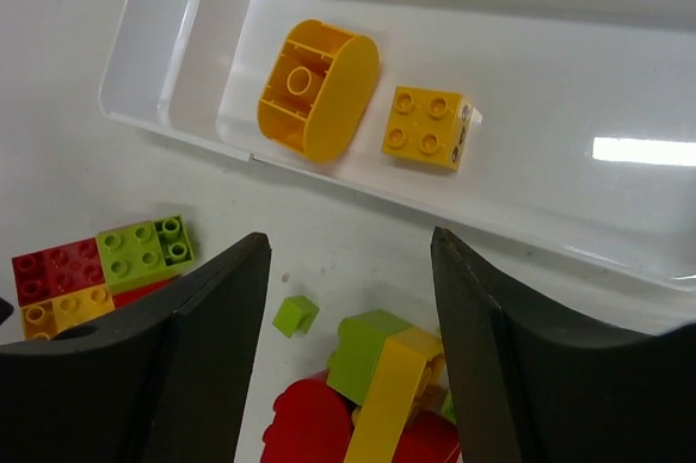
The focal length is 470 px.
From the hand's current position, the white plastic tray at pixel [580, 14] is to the right.
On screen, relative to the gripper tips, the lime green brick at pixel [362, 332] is lower.
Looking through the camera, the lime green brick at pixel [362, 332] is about 19.8 cm away.
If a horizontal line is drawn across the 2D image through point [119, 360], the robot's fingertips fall above it.
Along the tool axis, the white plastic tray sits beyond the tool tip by 10.0 cm.
